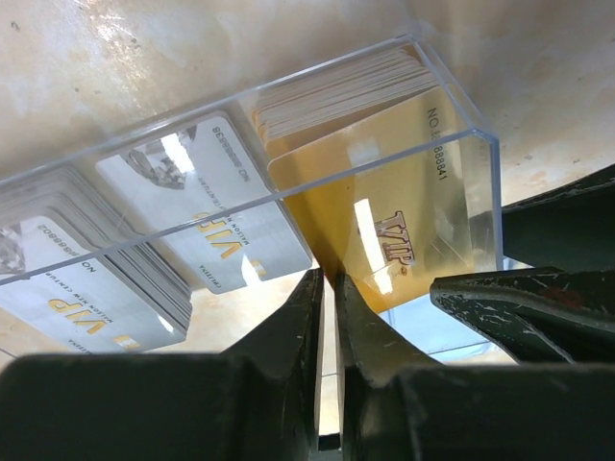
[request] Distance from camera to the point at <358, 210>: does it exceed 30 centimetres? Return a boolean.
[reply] False
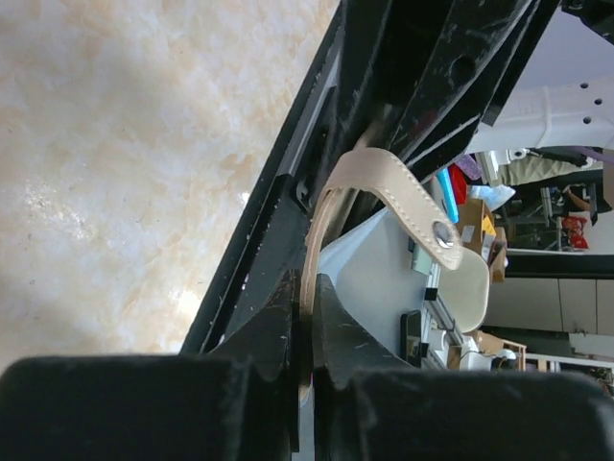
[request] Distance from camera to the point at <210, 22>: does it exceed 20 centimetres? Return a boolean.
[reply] True
